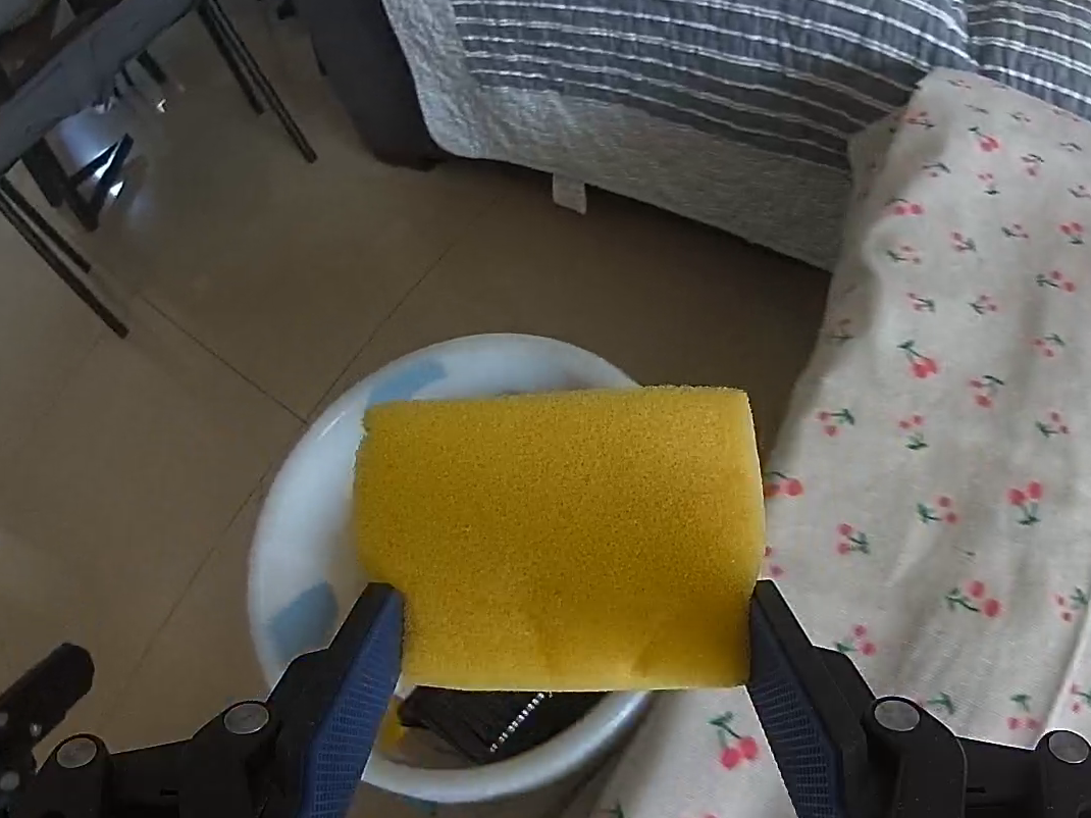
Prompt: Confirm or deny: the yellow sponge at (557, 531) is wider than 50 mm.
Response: yes

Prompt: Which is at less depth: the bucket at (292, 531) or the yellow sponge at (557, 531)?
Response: yellow sponge

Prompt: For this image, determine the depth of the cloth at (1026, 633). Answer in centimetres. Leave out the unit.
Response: 15.2

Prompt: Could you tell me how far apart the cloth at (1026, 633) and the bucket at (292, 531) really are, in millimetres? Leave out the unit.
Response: 286

